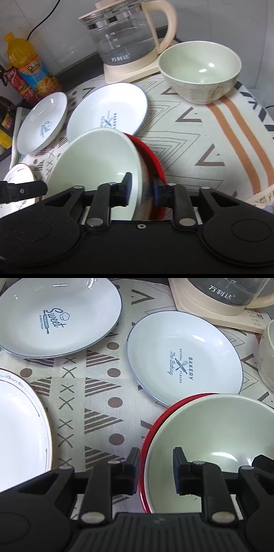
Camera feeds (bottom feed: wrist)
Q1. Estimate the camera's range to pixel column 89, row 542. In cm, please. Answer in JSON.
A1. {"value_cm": 5.1}

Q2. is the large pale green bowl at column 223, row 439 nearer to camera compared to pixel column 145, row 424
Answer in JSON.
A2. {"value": true}

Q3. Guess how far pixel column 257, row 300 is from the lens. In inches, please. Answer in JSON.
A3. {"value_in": 13.6}

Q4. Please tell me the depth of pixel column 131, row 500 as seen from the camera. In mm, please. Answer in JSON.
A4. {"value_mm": 236}

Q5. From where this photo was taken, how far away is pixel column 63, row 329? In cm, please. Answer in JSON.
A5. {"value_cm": 30.0}

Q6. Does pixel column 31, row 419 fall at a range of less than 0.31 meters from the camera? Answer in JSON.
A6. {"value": true}

